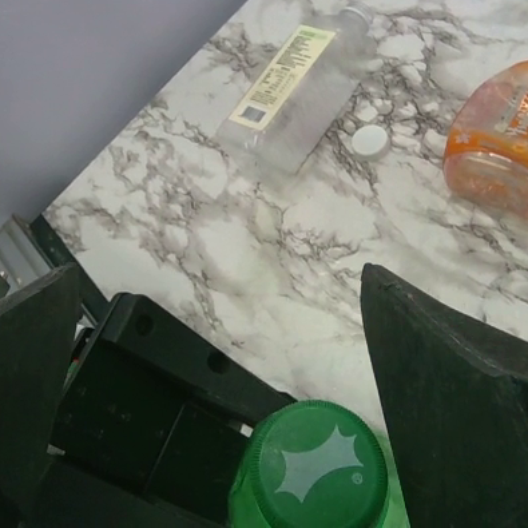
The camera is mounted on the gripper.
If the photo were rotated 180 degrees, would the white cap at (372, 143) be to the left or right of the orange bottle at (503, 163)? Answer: right
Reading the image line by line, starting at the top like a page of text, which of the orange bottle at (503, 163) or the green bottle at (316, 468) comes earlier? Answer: the orange bottle
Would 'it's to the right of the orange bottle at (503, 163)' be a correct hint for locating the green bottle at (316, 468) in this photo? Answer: no
